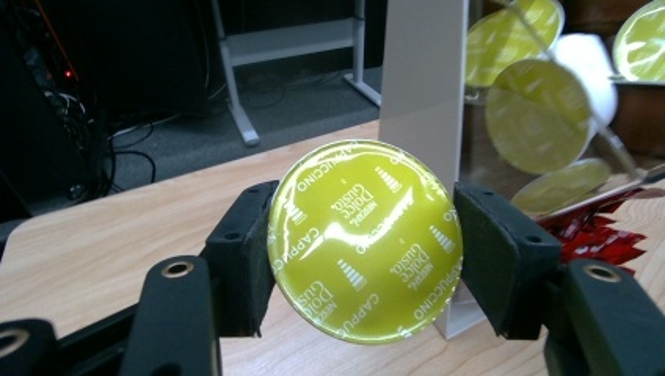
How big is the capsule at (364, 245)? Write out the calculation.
Physical size ≈ 4.6 cm
Opposite edges: (364, 140), (364, 342)
Size in pixels = 342 − 140 = 202 px
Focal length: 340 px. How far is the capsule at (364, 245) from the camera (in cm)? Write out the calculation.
Depth = focal length × physical size / size in pixels = 340 × 4.6 / 202 = 7.7 cm
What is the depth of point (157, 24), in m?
1.32
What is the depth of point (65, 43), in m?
1.45
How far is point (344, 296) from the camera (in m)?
0.07
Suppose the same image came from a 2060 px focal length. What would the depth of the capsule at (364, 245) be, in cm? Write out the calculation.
Depth = focal length × physical size / size in pixels = 2060 × 4.6 / 202 = 46.9 cm
